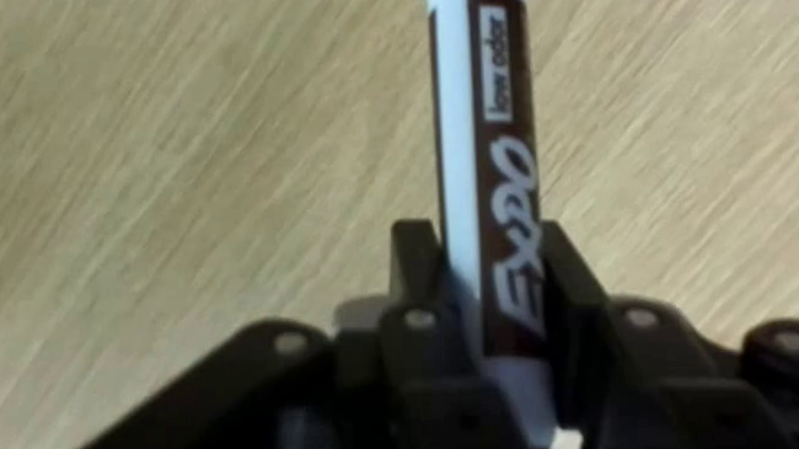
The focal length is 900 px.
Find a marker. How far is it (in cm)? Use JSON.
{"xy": [492, 230], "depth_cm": 15.2}
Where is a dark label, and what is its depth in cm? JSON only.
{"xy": [497, 11], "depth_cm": 16.5}
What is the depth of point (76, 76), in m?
0.250
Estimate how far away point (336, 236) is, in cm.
26.7
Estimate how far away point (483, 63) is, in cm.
16.2
